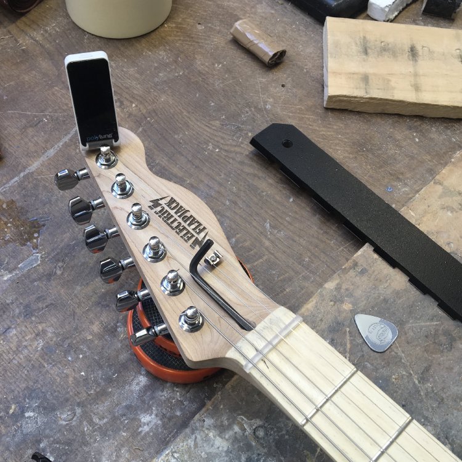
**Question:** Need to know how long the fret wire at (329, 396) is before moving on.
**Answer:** 4.3 centimetres

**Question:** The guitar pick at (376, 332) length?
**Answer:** 2.9 centimetres

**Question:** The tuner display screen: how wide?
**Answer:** 2.3 centimetres

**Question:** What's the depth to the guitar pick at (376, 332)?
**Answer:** 53.3 centimetres

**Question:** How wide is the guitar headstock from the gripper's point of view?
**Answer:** 7.7 centimetres

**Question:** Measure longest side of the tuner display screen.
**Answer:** 4.8 centimetres

